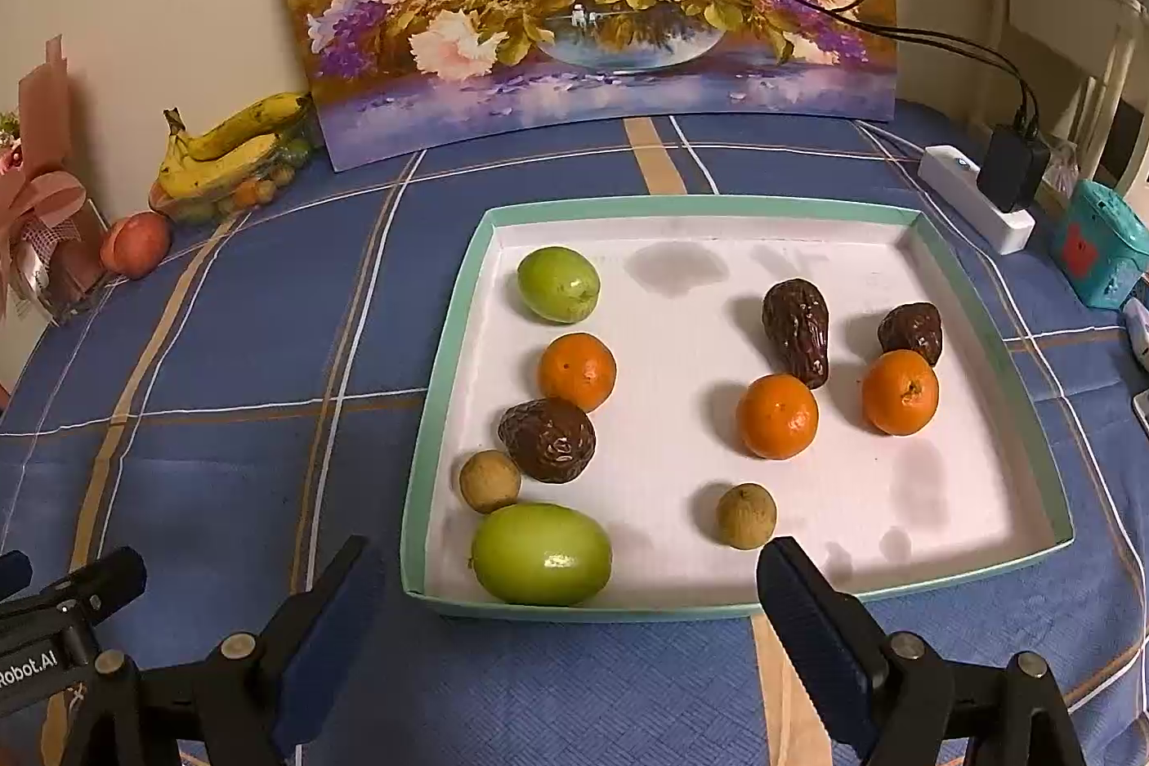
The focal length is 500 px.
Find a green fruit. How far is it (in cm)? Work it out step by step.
Pixel: (531, 553)
Opposite edges: (471, 552), (610, 556)
Size in pixels = √((610 - 471)² + (556 - 552)²) = 139 px
Real size ≈ 4.9 cm
Distance from the camera = focal length · real size / size in pixels = 500 · 4.9 / 139 = 17.6 cm
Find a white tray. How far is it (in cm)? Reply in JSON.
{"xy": [967, 498], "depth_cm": 17.8}
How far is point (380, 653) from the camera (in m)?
0.180
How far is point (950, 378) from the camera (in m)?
0.214
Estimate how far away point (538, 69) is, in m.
0.374
